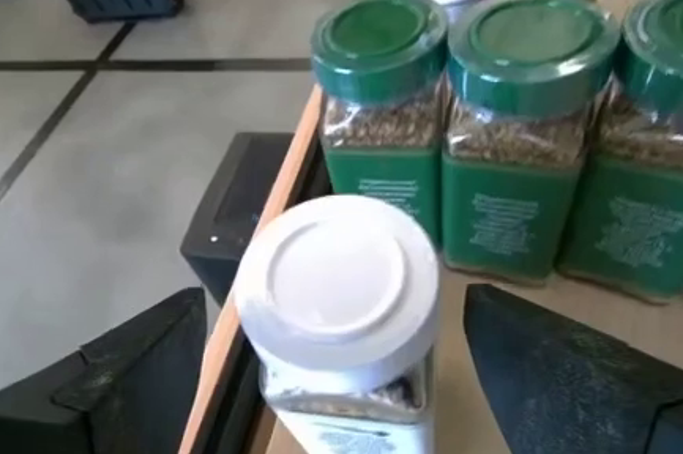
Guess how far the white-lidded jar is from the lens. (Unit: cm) Estimated at 9.9 cm.
